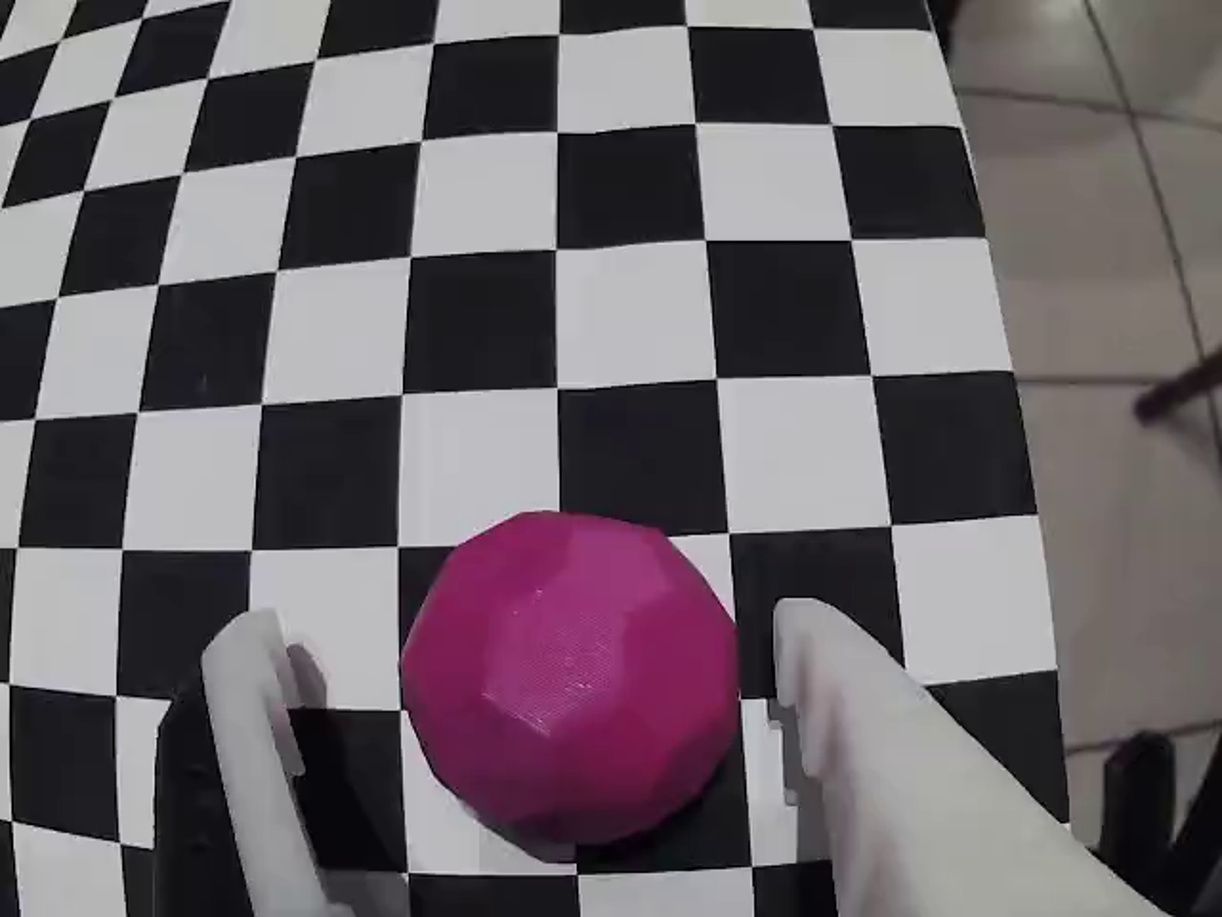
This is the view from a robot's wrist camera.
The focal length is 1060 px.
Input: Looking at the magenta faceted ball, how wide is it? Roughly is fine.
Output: ~3 cm
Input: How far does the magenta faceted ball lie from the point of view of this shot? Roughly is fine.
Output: ~9 cm
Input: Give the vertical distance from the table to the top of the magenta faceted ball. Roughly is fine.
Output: ~3 cm
